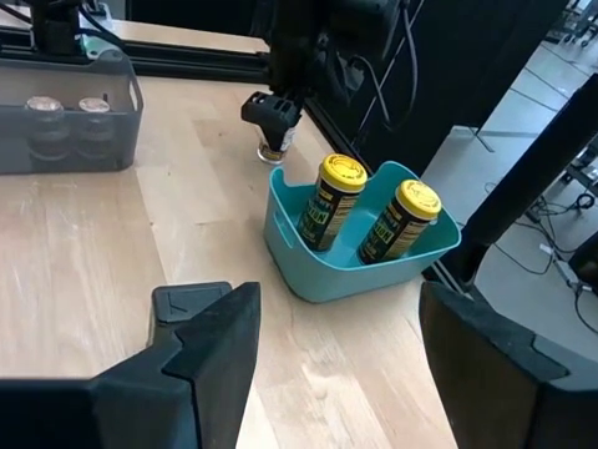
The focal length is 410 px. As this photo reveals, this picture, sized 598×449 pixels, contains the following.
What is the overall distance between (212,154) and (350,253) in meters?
0.23

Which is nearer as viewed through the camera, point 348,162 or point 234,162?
point 348,162

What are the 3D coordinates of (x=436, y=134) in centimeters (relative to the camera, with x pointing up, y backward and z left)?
(46.1, -205.7, -70.4)

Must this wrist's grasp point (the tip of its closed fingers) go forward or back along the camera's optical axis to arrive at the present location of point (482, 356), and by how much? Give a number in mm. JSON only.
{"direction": "back", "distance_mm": 36}

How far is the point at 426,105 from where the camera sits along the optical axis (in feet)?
6.07

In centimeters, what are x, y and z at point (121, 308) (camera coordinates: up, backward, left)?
(-7.4, -35.1, 15.5)

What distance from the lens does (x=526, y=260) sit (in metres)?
2.14

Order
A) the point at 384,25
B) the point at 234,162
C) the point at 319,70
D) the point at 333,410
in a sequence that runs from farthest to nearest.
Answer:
1. the point at 234,162
2. the point at 319,70
3. the point at 384,25
4. the point at 333,410

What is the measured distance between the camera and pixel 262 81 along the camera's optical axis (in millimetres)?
714

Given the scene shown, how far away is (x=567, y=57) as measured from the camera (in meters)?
4.86

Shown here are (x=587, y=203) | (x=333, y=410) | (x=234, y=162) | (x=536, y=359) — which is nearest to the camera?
(x=536, y=359)

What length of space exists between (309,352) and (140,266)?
0.18 metres

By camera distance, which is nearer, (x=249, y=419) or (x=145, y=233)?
(x=249, y=419)

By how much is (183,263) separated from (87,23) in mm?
466

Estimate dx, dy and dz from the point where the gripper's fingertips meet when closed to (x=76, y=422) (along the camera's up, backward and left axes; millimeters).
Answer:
(1, 73, 31)

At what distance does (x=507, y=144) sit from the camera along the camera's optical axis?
317.6 cm

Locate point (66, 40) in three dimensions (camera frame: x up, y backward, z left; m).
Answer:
(0.243, -0.531, 0.307)

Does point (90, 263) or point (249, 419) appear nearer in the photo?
point (249, 419)

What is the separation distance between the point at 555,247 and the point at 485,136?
117.0 cm

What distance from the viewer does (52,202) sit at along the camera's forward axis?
1.333 feet

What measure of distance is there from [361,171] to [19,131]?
1.110ft

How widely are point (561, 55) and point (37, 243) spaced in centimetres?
604.4

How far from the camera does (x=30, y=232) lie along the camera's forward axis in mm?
375

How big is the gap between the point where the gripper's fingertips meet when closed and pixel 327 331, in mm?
305

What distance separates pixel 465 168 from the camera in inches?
104.53

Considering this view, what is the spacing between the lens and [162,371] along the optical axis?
0.06 m

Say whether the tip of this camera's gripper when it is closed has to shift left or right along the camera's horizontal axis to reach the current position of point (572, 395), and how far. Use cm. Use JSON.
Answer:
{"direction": "right", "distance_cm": 2.5}
